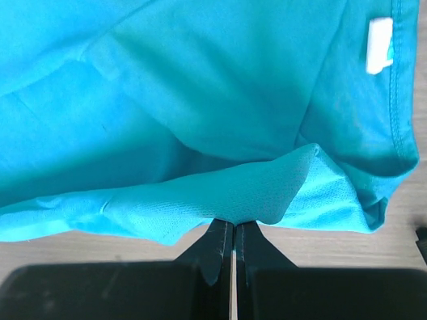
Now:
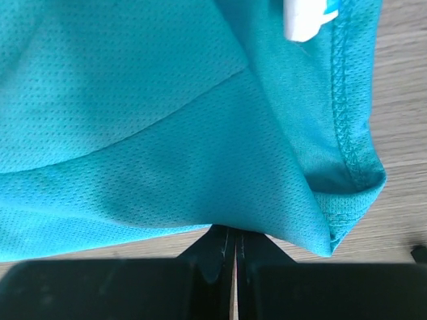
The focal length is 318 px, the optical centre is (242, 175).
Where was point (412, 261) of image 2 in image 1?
[419, 241]
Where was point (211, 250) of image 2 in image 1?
on the gripper
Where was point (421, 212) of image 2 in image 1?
[420, 198]
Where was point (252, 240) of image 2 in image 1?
on the gripper
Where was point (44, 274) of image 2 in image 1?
on the gripper
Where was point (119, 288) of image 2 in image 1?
on the gripper
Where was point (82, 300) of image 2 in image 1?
on the gripper
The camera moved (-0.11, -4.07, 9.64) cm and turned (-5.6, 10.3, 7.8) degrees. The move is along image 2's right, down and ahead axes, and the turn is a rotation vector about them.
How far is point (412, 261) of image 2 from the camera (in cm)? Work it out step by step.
Same point in image 1: (419, 241)
Lens distortion: small
Corrected for the turn = (419, 241) rotated by (5.6, -10.3, -7.8) degrees = (353, 187)
Parallax in y = 187 − 261 = -74 px
Pixels from centre = 187 − 175 = 12 px
Depth = (focal length × move down − pixels from centre × move ahead) ÷ parallax = (318 × (-4.07) − 12 × 9.64) ÷ (-74) = (-1294.26 − 115.68) ÷ (-74) = -1409.94 ÷ (-74) = 19.1 cm
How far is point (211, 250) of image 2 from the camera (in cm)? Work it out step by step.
Same point in image 1: it moves with the camera, so can't triangulate
Depth ≈ 9.2 cm
